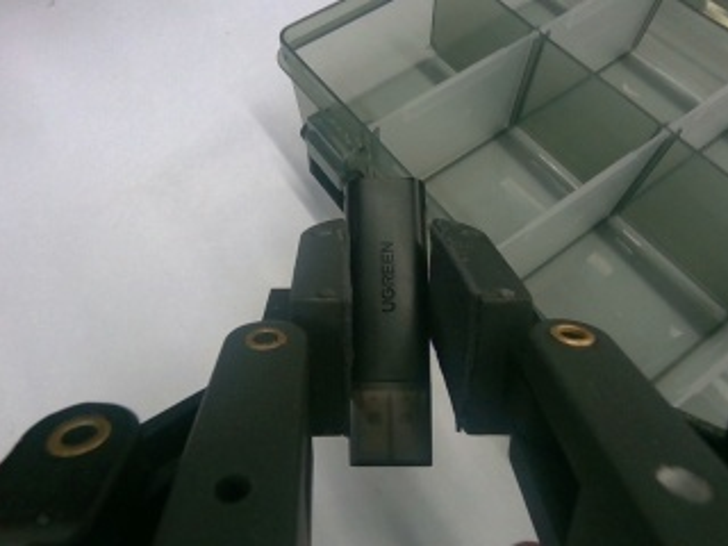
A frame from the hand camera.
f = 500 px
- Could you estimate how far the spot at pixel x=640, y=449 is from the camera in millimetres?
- 53mm.
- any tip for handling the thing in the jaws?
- Grip it gently by the sides of its main body and avoid pressing or knocking the translucent end.
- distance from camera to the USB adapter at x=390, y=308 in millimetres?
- 102mm.
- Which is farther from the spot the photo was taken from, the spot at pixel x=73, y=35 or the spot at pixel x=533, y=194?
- The spot at pixel x=73, y=35.
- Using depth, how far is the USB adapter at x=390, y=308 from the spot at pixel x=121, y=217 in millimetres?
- 121mm.
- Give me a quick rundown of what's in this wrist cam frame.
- A black two-finger gripper is in the foreground with a small dark UGREEN-branded stick between its jaws. Behind it, at the upper right, is a clear grey plastic box split into compartments, and the ones in view look empty. Everything is over a plain white surface.
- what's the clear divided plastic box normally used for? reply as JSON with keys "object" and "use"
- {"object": "clear divided plastic box", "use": "sorting and storing small parts or items in separate compartments"}
